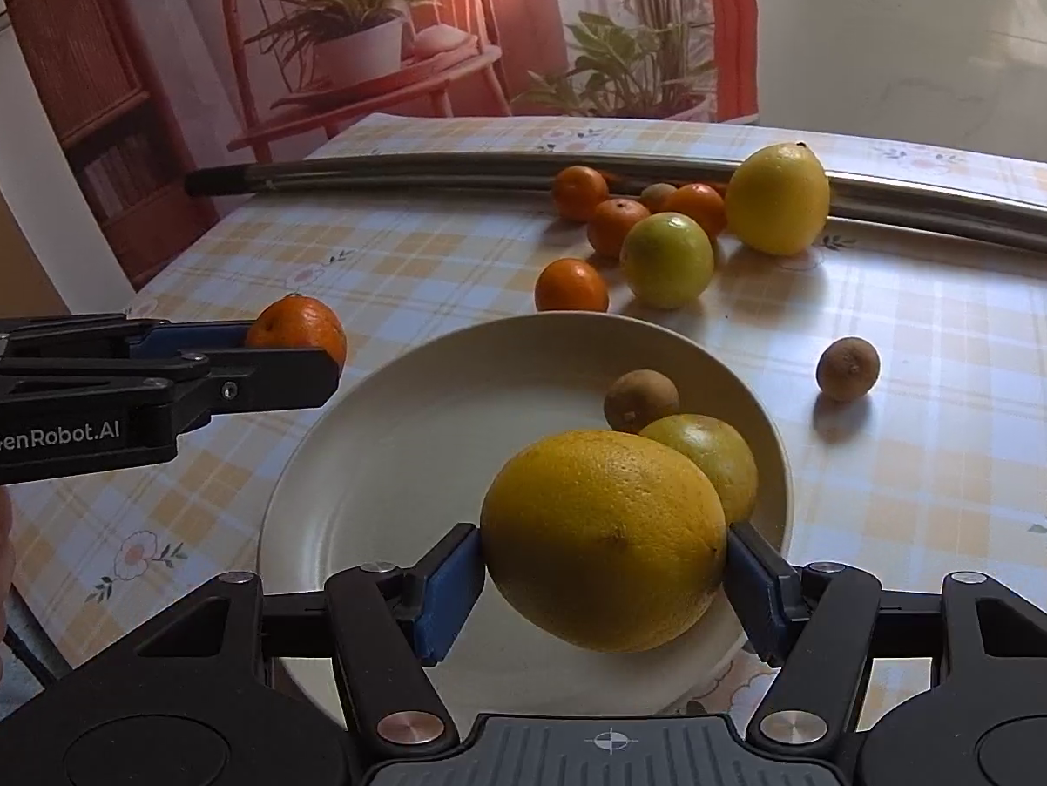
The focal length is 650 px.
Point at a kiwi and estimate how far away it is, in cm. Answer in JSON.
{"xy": [640, 398], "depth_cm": 26.0}
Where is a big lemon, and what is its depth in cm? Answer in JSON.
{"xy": [601, 531], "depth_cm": 11.8}
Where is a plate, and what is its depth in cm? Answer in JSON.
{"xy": [403, 457], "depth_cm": 29.0}
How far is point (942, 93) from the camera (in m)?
1.176
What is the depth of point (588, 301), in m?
0.325
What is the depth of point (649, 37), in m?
1.028
